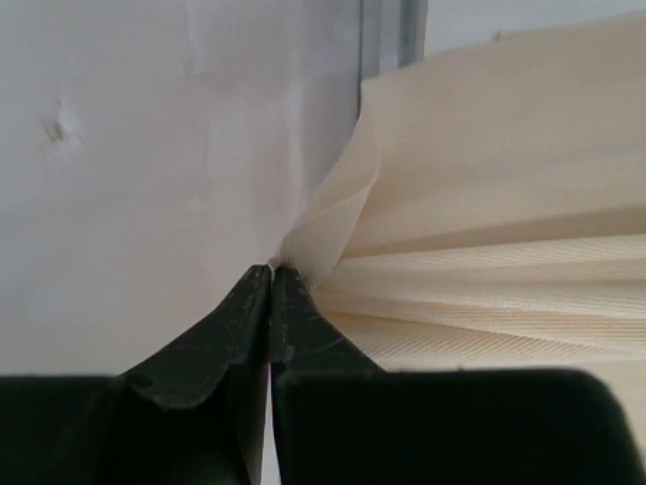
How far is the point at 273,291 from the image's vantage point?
0.415 ft

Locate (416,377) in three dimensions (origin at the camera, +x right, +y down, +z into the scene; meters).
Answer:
(0.006, 0.008, 0.034)

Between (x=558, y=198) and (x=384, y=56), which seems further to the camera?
(x=384, y=56)

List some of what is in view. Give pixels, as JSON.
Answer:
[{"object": "white wall", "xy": [49, 85]}, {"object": "trousers", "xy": [541, 239]}]

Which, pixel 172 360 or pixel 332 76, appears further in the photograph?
pixel 332 76

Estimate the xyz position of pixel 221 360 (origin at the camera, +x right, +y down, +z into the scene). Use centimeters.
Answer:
(-1.6, 1.8, 8.4)

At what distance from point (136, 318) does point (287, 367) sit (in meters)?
0.31

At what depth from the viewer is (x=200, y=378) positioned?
0.07m

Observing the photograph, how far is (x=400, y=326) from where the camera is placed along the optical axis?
243 millimetres

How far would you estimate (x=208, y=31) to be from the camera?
295 millimetres

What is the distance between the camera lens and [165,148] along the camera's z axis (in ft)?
1.10

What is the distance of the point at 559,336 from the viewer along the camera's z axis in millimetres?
237

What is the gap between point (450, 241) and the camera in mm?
234

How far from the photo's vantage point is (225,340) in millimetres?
92

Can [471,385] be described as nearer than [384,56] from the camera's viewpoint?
Yes

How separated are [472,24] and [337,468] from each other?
0.24 meters

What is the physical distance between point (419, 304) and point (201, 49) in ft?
0.60

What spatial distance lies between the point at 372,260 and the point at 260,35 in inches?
5.54
